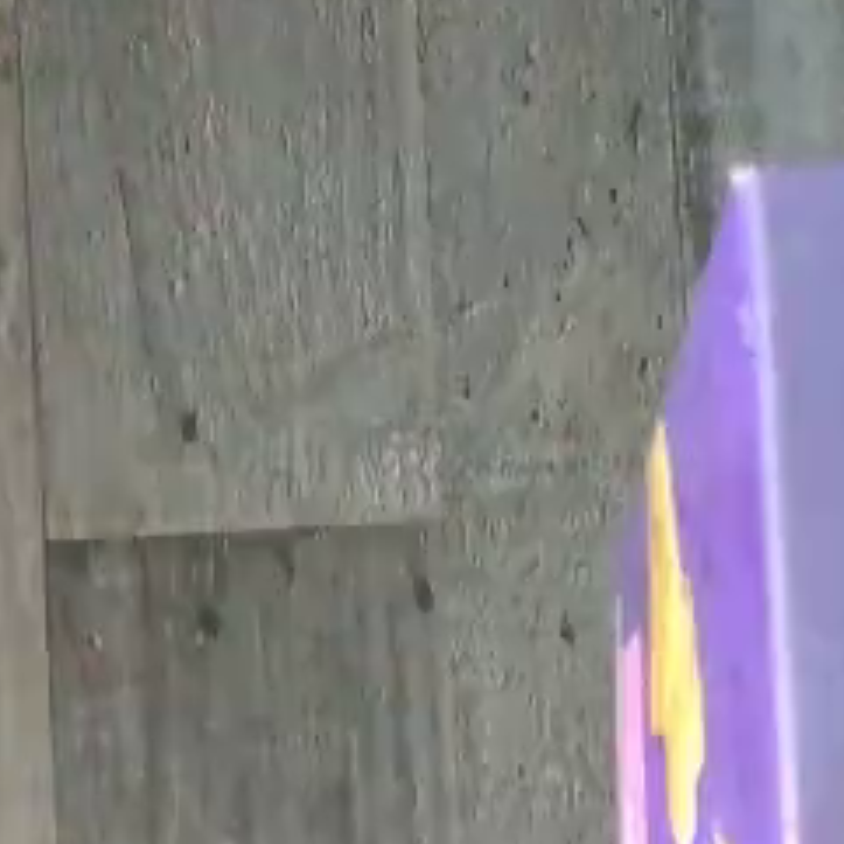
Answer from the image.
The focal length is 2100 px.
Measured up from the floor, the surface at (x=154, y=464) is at 0.000 metres.
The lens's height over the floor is 0.458 metres.
